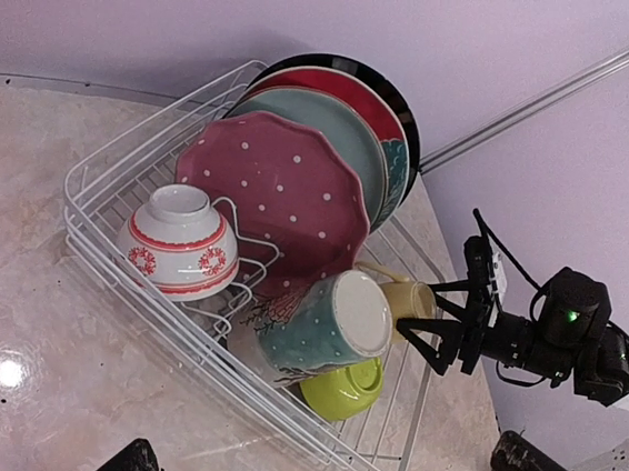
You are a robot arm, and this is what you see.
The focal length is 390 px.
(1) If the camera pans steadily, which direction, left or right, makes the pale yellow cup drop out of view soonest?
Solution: Left.
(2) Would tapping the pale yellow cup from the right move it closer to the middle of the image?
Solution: Yes.
